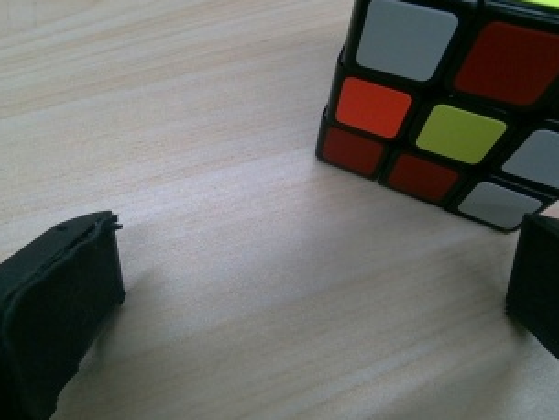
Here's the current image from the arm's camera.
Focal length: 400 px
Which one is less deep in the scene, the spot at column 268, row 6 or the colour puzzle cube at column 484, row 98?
the colour puzzle cube at column 484, row 98
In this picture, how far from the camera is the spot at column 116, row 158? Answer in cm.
11.6 cm
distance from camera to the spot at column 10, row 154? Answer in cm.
11.6 cm
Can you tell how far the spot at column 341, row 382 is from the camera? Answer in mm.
88 mm
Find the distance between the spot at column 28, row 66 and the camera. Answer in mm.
133 mm
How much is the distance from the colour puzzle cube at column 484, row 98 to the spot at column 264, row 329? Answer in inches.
2.6 in
